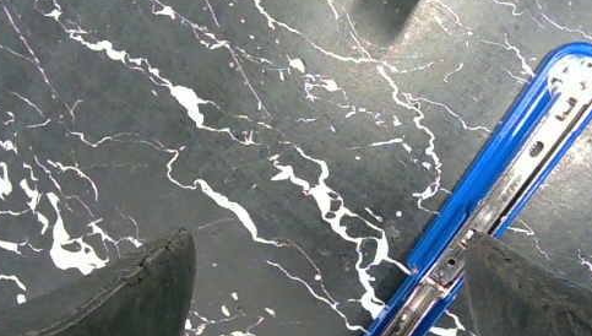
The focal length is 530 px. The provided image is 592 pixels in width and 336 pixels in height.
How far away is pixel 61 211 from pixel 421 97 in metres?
0.233

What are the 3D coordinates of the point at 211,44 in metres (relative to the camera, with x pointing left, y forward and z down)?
(0.048, 0.311, -0.071)

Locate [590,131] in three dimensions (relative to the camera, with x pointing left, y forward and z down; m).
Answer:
(-0.157, 0.271, -0.019)

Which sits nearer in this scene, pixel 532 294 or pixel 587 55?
pixel 532 294

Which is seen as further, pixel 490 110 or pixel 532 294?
pixel 490 110

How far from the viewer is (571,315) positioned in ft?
0.270

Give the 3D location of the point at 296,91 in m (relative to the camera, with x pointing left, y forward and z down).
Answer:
(-0.001, 0.303, -0.043)

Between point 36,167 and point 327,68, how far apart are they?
0.195 metres

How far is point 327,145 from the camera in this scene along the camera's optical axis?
0.303 m

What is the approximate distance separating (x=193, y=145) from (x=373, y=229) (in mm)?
117

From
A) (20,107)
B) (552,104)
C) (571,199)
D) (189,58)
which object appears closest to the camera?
(552,104)

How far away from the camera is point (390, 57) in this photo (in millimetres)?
289

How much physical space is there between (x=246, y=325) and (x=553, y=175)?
0.654 feet

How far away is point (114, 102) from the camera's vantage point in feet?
1.076

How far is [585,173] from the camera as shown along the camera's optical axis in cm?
27.3

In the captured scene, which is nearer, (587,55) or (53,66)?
(587,55)

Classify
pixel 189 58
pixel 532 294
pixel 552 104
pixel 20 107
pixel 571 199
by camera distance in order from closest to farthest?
pixel 532 294 → pixel 552 104 → pixel 571 199 → pixel 189 58 → pixel 20 107

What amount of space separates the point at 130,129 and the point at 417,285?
192mm

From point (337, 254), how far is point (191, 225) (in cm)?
9.0

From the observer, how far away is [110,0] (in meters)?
0.321

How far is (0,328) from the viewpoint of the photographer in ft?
0.269

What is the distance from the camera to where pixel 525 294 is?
0.098 metres

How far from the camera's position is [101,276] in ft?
0.353
